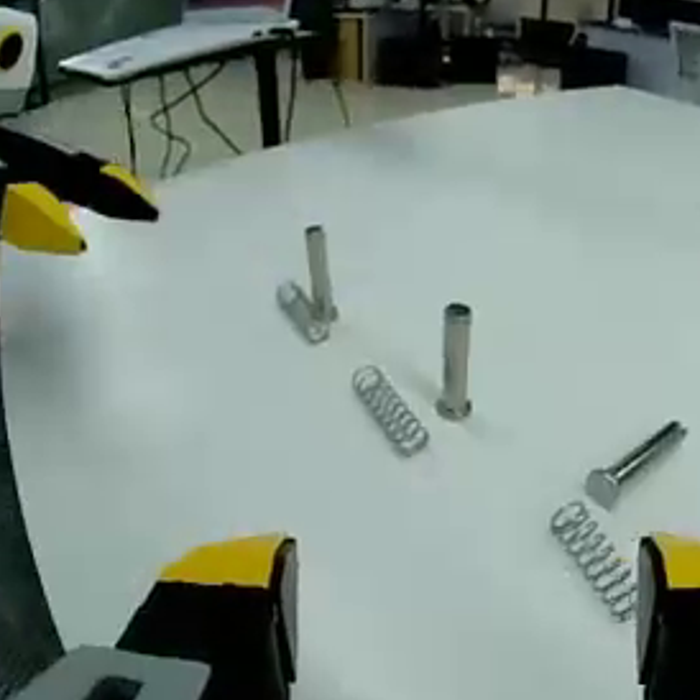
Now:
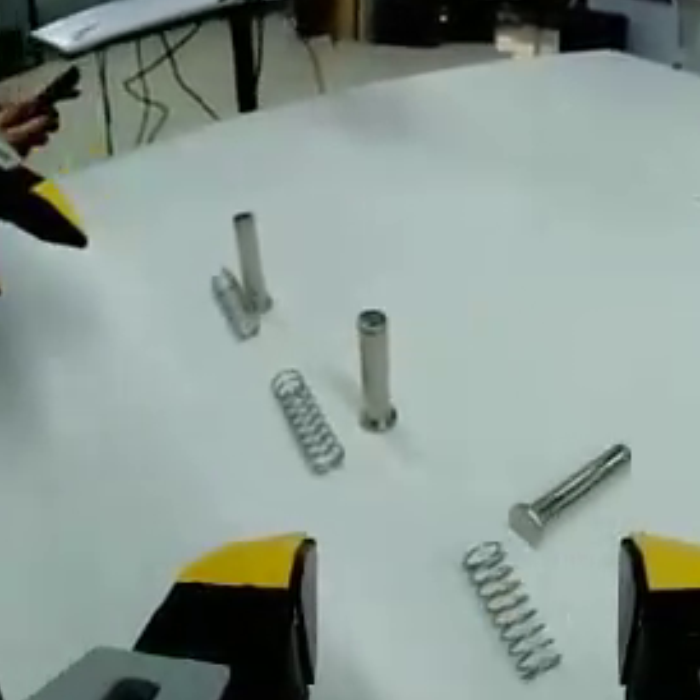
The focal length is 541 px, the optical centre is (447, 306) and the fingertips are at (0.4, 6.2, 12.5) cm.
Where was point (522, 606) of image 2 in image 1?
[609, 558]
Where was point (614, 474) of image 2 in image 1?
[672, 446]
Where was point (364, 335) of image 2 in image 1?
[449, 326]
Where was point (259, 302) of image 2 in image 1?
[326, 311]
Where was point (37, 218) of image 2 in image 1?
[105, 198]
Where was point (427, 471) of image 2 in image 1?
[504, 451]
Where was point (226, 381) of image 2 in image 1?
[299, 381]
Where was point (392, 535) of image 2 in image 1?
[479, 505]
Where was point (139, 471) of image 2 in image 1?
[221, 461]
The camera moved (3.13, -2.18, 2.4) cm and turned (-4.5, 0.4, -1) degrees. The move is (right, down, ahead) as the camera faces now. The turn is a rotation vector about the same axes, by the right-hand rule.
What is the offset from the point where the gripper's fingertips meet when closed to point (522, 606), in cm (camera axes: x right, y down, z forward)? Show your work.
Match in image 1: (609, 558)
Lens distortion: large, but it has little effect on this depth
Corrected for the turn = (609, 558) rotated by (4.5, -0.4, 1) degrees = (596, 510)
Parallax in y = 510 - 606 = -96 px
Pixels from centre = 510 - 306 = 204 px
Depth = (focal length * move down - pixels from centre * move ahead) / parallax = (541 * (-2.18) - 204 * 2.4) / (-96) = (-1179.38 - 489.6) / (-96) = -1668.98 / (-96) = 17.4 cm
Right of the camera: about 2.7 cm
Down from the camera: about 10.9 cm
From the fingertips = (right, down, depth) - fingertips = (2.7, 10.9, 17.4) - (0.4, 6.2, 12.5) = (2.3, 4.7, 4.9) cm
Between the fingers? no
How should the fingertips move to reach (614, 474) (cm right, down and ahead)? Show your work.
Match in image 1: (672, 446)
Lens distortion: large, but it has little effect on this depth
Corrected for the turn = (672, 446) rotated by (4.5, -0.4, 1) degrees = (662, 405)
Parallax in y = 405 - 474 = -69 px
Pixels from centre = 405 - 306 = 99 px
Depth = (focal length * move down - pixels from centre * move ahead) / parallax = (541 * (-2.18) - 99 * 2.4) / (-69) = (-1179.38 - 237.6) / (-69) = -1416.98 / (-69) = 20.5 cm
Right of the camera: about 6.8 cm
Down from the camera: about 6.9 cm
From the fingertips = (right, down, depth) - fingertips = (6.8, 6.9, 20.5) - (0.4, 6.2, 12.5) = (6.4, 0.7, 8.0) cm
Between the fingers? no
